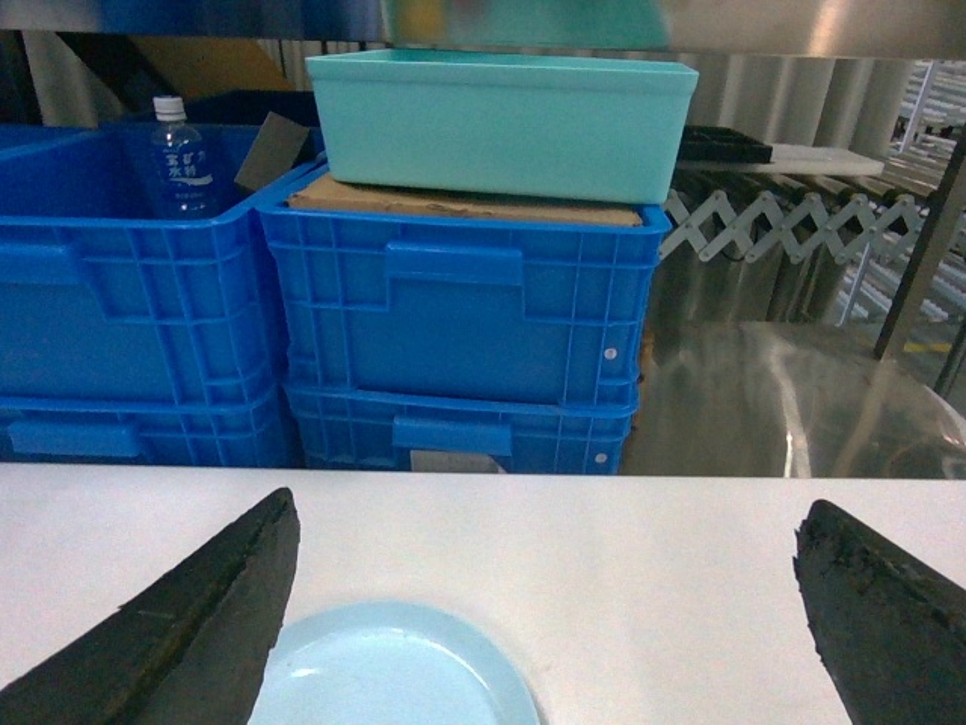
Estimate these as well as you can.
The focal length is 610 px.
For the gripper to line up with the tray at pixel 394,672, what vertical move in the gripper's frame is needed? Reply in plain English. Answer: In the wrist view, the vertical jog that puts the tool tip in line with the tray at pixel 394,672 is 25.8 centimeters down.
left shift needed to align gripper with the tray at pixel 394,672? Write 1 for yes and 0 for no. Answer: 1
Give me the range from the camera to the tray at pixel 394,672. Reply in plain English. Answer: From where the picture was taken, the tray at pixel 394,672 is about 35.6 centimeters away.
